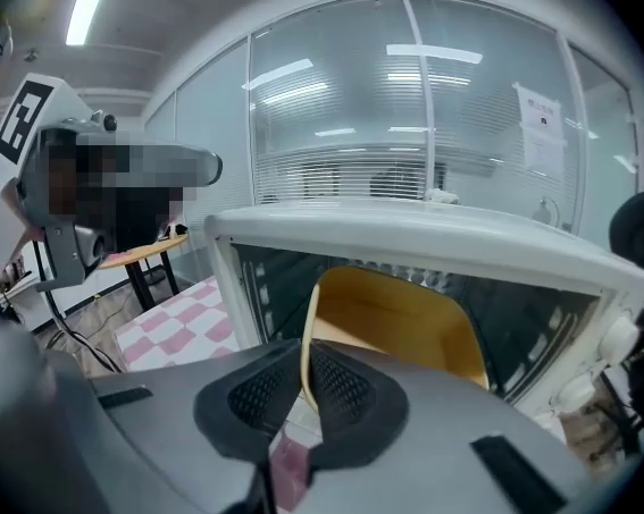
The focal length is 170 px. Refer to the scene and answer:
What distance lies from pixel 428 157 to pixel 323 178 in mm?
556

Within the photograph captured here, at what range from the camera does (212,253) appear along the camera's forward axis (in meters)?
0.15

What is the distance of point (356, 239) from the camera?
98mm

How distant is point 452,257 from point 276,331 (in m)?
0.23

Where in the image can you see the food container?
(400, 323)

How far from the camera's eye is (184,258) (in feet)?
5.91

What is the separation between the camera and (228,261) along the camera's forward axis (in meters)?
0.15

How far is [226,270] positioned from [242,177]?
1.20 meters

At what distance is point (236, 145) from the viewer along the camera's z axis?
3.338 feet

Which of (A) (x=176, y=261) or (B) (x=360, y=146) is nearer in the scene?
(B) (x=360, y=146)

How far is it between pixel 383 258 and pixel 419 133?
0.93 m

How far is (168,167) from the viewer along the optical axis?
3.05 inches

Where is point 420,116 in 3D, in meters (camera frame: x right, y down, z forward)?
(0.485, -0.672, 0.631)

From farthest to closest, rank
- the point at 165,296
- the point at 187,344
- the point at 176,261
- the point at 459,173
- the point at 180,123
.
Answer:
the point at 176,261 > the point at 165,296 > the point at 180,123 > the point at 459,173 > the point at 187,344

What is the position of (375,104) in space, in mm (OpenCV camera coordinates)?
(281, -764, 684)

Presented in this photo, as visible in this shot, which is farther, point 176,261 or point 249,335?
point 176,261

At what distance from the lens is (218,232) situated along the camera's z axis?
0.455 ft

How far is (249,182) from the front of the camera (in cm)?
108.6
